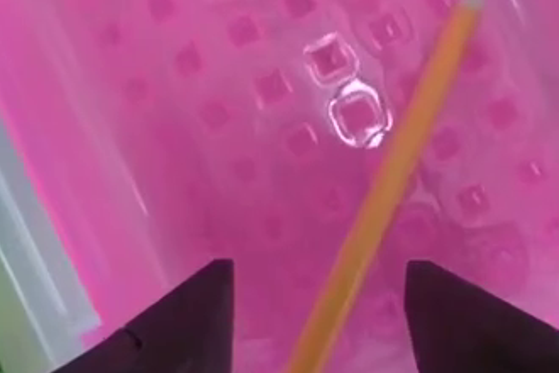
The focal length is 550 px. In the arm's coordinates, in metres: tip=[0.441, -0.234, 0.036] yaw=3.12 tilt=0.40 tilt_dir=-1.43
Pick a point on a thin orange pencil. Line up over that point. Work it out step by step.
Thin orange pencil: at (326, 321)
Going straight down, the gripper lands at: (319, 260)
Offset right in the image ≈ 0.001 m
Offset up in the image ≈ -0.013 m
Image right, in the arm's axes = (cos(yaw), sin(yaw)) = (cos(3.12), sin(3.12)) = (-1.000, 0.022)
Image up, in the arm's axes = (-sin(yaw), cos(yaw)) = (-0.022, -1.000)
Move = offset right × image right + offset up × image up = 0.001 × (-1.000, 0.022) + (-0.013) × (-0.022, -1.000) = (-0.001, 0.013) m
Target = tip + move = (0.441, -0.234) + (-0.001, 0.013) = (0.440, -0.221) m
Distance to move = √((-0.001)² + 0.013²) = 0.013 m
Lined up before moving (within 0.02 m)? 0.013 < 0.02, so yes
